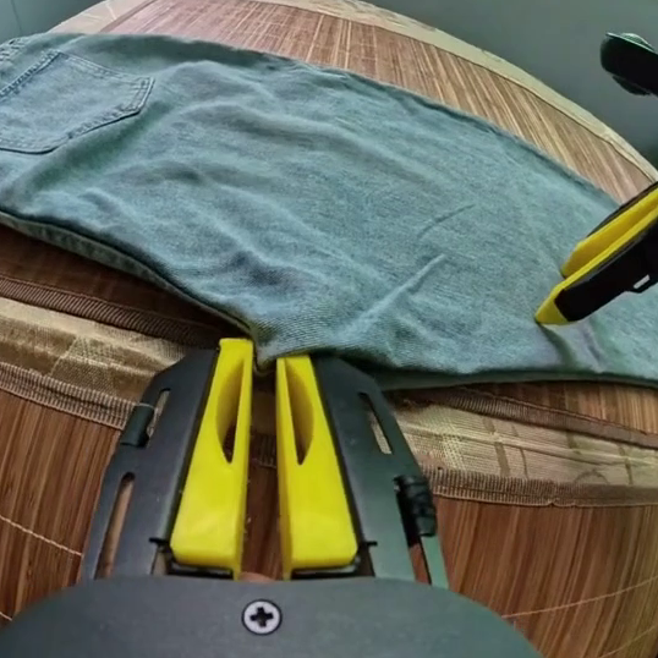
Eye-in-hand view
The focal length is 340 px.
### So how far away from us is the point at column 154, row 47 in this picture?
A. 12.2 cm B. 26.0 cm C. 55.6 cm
B.

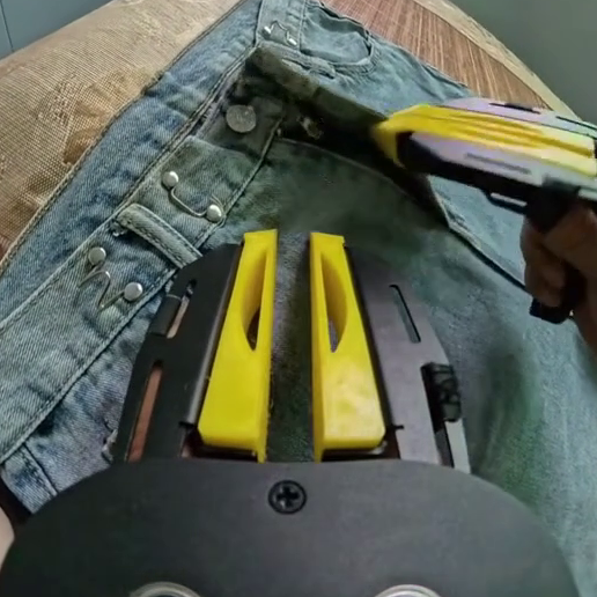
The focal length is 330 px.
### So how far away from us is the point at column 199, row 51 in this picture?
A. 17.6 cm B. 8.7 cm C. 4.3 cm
A.

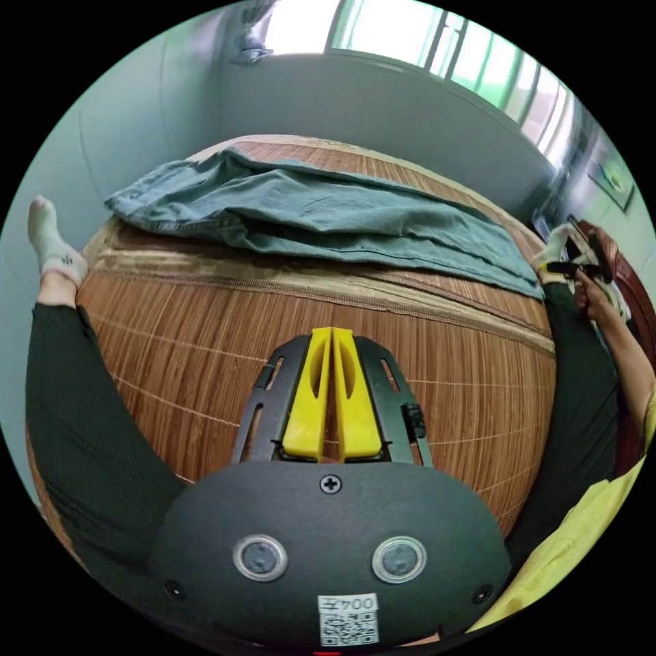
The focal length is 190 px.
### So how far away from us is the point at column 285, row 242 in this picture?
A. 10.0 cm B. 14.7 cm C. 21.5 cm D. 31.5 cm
C.

